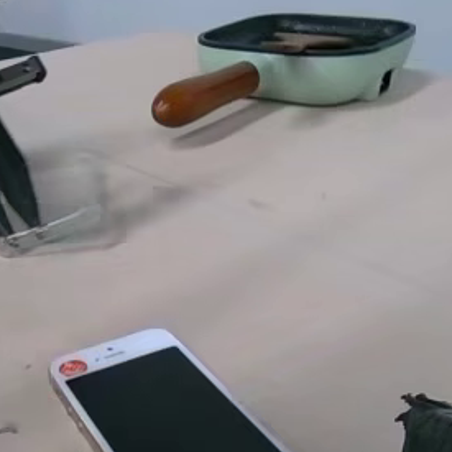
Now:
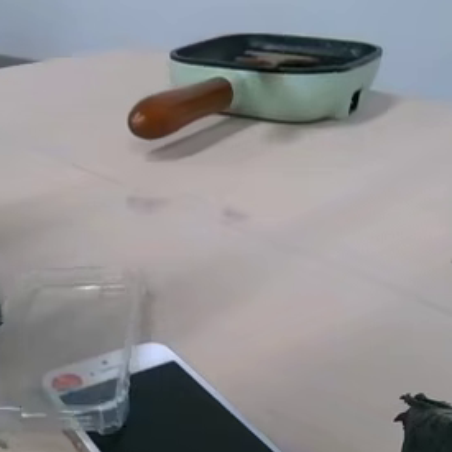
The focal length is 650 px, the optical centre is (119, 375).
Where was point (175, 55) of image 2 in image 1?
[202, 38]
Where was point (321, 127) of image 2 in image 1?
[350, 109]
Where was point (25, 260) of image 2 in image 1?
[44, 250]
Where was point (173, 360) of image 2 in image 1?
[174, 346]
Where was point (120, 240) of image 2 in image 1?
[138, 230]
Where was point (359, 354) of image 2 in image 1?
[362, 342]
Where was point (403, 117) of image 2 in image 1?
[437, 98]
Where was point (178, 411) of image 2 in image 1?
[177, 397]
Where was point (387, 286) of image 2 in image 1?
[398, 274]
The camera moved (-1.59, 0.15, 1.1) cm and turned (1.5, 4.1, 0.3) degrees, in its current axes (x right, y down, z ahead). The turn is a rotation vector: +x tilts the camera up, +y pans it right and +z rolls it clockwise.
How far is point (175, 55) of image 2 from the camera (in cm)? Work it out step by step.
Same point in image 1: (202, 38)
Lens distortion: too large to triangulate
Depth ≈ 55.2 cm
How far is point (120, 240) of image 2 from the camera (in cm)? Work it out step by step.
Same point in image 1: (138, 230)
Lens distortion: small
Without the rotation = (138, 230) rotated by (-1.5, -4.1, -0.3) degrees = (91, 248)
Parallax in x = 91 - 120 = -29 px
Pixels from centre = 91 - 119 = -28 px
Depth = (focal length * move right - pixels from centre * move ahead) / parallax = (650 * (-1.59) - (-28) * 1.1) / (-29) = (-1033.5 - (-30.8)) / (-29) = -1002.7 / (-29) = 34.6 cm
